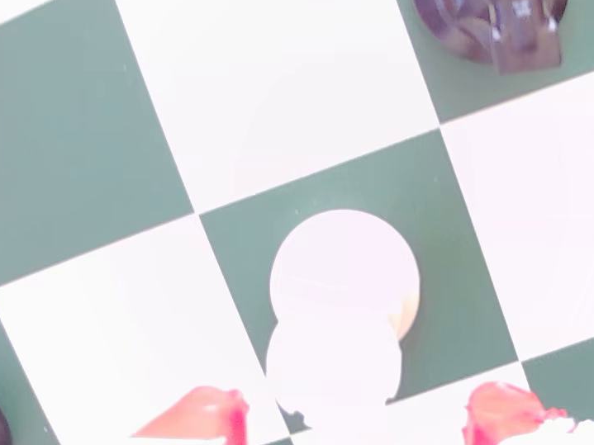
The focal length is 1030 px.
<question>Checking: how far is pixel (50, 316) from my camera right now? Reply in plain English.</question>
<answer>Pixel (50, 316) has a depth from the camera of 15.1 centimetres.</answer>
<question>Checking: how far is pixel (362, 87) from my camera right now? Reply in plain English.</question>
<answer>Pixel (362, 87) has a depth from the camera of 13.8 centimetres.</answer>
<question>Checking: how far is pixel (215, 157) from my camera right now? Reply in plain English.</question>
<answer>Pixel (215, 157) has a depth from the camera of 14.3 centimetres.</answer>
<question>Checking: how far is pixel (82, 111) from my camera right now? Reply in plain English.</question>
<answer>Pixel (82, 111) has a depth from the camera of 14.3 centimetres.</answer>
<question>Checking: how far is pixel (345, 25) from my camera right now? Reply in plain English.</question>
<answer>Pixel (345, 25) has a depth from the camera of 13.7 centimetres.</answer>
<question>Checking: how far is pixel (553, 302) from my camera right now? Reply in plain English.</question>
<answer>Pixel (553, 302) has a depth from the camera of 14.3 centimetres.</answer>
